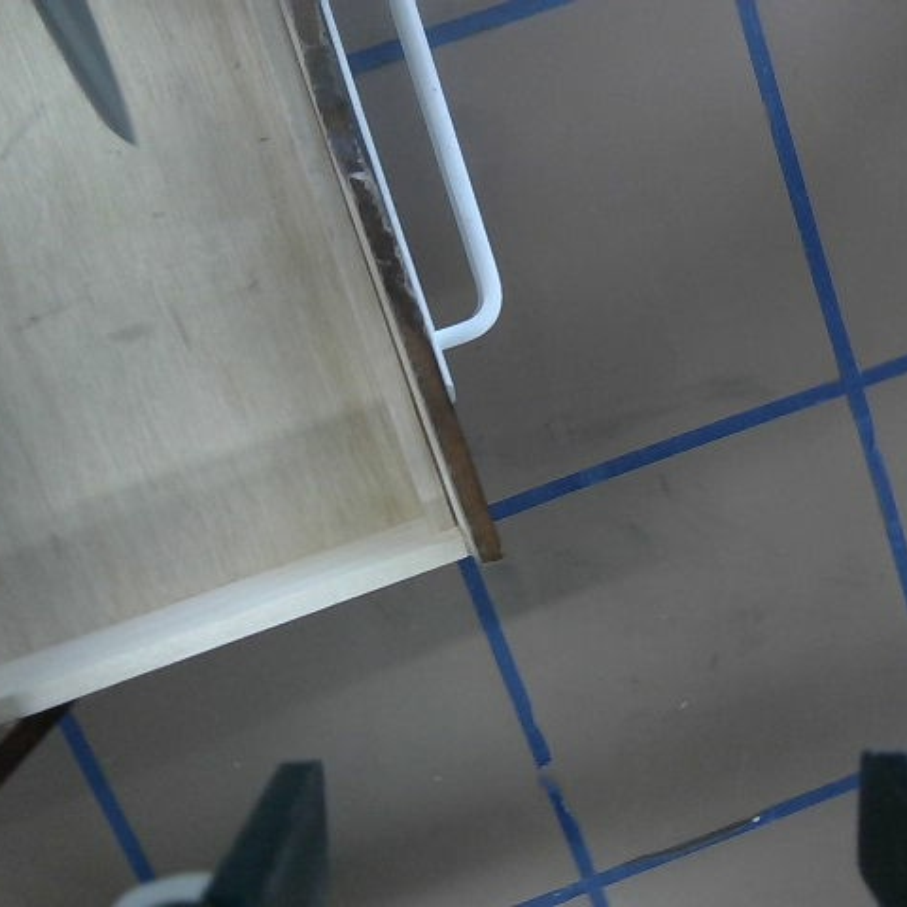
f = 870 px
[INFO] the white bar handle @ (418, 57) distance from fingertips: 25.9 cm.
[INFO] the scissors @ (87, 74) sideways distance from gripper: 11.3 cm to the left.
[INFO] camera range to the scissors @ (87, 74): 20.3 cm.
